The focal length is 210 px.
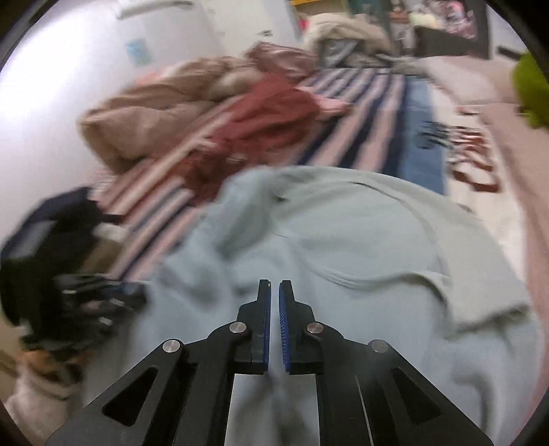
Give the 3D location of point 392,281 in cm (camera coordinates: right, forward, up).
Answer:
(9.5, 13.9, -3.7)

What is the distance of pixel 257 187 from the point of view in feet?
0.762

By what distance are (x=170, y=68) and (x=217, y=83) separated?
0.377 m

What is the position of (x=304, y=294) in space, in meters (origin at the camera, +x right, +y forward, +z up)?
(0.028, 0.162, -0.049)

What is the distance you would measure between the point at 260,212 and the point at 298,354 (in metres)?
0.173

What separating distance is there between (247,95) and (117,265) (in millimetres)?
408

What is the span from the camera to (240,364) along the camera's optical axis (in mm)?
65

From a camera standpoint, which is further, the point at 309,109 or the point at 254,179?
the point at 309,109

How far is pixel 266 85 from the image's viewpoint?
34.2cm

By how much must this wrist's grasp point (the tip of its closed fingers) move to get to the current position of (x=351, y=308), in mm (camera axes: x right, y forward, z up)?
(61, 12, -19)

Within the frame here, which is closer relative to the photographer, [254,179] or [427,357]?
[427,357]

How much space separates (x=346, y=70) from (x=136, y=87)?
3.035 ft

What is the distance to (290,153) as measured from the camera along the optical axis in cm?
33.6

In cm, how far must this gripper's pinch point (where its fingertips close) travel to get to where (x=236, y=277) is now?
6.6

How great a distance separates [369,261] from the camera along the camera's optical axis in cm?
16.1

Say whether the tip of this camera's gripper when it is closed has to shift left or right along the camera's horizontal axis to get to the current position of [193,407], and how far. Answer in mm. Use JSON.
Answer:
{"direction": "left", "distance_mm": 22}

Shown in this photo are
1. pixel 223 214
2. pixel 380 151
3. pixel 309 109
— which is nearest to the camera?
pixel 223 214

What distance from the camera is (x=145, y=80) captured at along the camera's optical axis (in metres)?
0.788

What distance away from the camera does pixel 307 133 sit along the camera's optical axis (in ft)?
1.137

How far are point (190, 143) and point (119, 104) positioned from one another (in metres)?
0.337

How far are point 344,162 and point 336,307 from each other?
21.5 cm

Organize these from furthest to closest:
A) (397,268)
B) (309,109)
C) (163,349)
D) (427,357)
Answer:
(309,109), (397,268), (427,357), (163,349)

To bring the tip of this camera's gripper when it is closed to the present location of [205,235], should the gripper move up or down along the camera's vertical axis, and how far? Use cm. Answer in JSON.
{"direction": "up", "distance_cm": 3.5}

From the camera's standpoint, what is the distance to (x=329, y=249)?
0.185 meters

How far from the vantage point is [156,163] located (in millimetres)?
526

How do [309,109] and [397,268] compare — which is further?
[309,109]

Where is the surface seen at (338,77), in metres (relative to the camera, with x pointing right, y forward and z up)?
(0.287, 0.657, 0.638)
